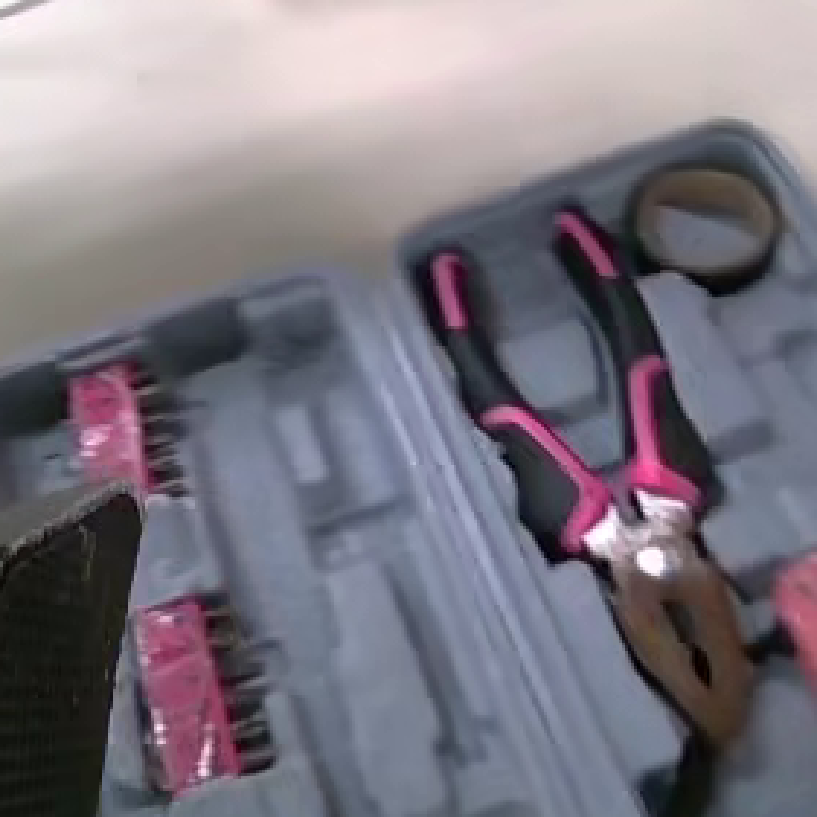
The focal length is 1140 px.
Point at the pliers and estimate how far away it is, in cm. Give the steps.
Position in the image: (632, 521)
Edges: (523, 524), (705, 446)
Span in pixels = √((705 - 523)² + (524 - 446)²) = 198 px
Physical span ≈ 5.0 cm
Distance from the camera = focal length · physical span / span in pixels = 1140 · 5.0 / 198 = 28.8 cm
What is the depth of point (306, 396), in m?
0.318
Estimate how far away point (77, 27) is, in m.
0.430
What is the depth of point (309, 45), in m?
0.407
